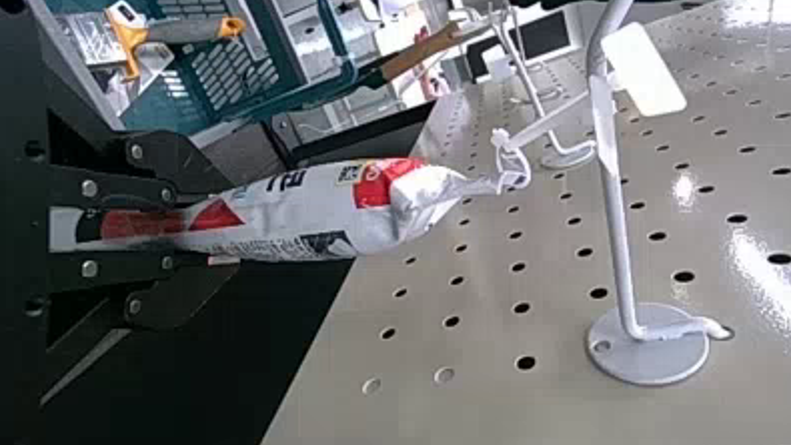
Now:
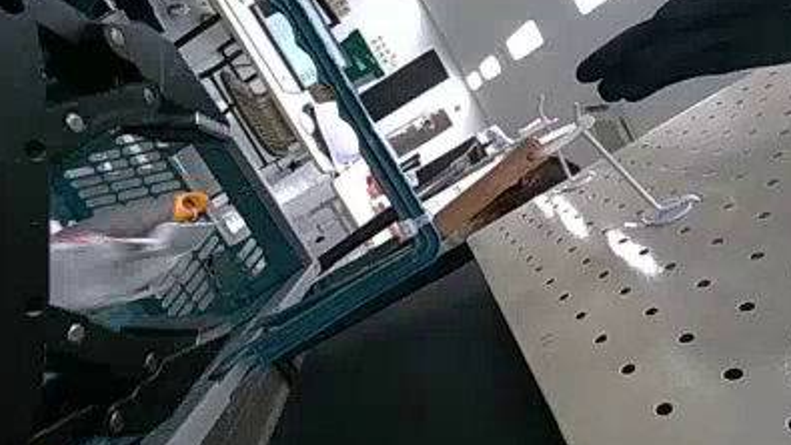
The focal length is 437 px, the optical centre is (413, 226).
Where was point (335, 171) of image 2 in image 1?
[381, 21]
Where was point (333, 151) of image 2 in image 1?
[382, 0]
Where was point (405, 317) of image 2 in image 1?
[379, 147]
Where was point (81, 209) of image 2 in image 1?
[159, 13]
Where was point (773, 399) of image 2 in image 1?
[472, 177]
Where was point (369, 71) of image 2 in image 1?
out of view
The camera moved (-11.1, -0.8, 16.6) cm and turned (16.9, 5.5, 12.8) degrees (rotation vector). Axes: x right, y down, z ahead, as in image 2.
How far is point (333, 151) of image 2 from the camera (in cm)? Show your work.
Same point in image 1: (382, 0)
Lens distortion: small
Corrected for the turn = (382, 0) rotated by (-16.9, -5.5, -12.8) degrees = (312, 158)
Disparity in x = 312 - 333 = -21 px
Pixels from centre = 312 - 413 = -101 px
Depth = (focal length · move right - pixels from centre · move ahead) / disparity = (437 · (-11.1) - (-101) · 16.6) / (-21) = (-4850.7 - (-1676.6)) / (-21) = -3174.1 / (-21) = 151.1 cm
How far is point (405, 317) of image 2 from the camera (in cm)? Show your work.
Same point in image 1: (379, 147)
Lens distortion: small
Corrected for the turn = (379, 147) rotated by (-16.9, -5.5, -12.8) degrees = (334, 290)
Disparity in x = 334 - 405 = -71 px
Pixels from centre = 334 - 413 = -79 px
Depth = (focal length · move right - pixels from centre · move ahead) / disparity = (437 · (-11.1) - (-79) · 16.6) / (-71) = (-4850.7 - (-1311.4)) / (-71) = -3539.3 / (-71) = 49.8 cm
